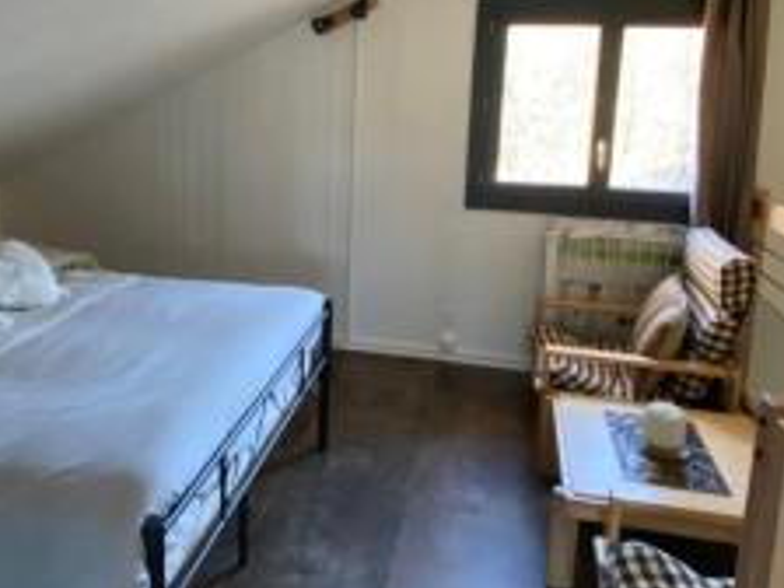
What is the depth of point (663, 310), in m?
3.146
